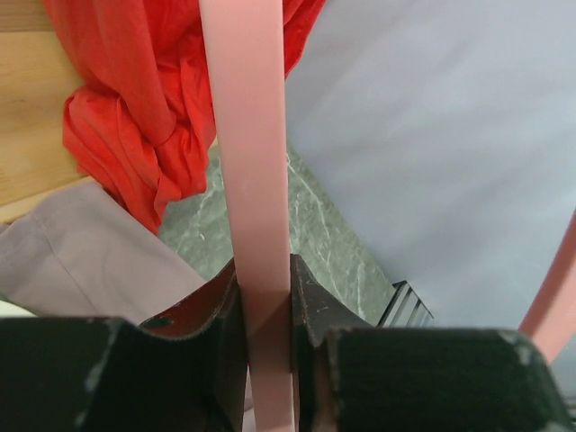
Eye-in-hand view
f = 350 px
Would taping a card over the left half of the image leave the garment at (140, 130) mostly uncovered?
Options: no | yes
no
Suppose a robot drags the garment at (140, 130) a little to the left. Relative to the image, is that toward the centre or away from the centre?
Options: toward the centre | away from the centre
away from the centre
